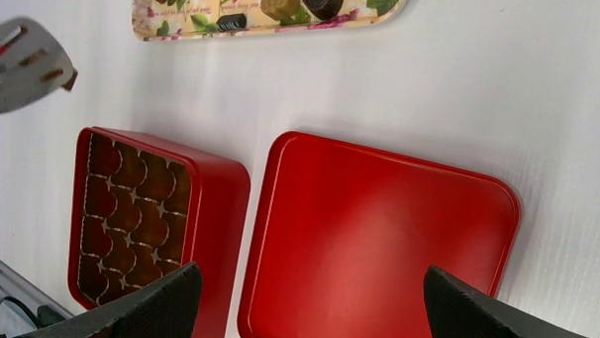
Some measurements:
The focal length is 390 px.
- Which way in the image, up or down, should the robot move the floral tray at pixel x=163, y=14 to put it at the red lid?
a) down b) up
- a
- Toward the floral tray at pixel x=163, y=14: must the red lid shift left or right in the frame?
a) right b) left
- b
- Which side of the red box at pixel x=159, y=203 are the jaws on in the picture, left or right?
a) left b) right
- b
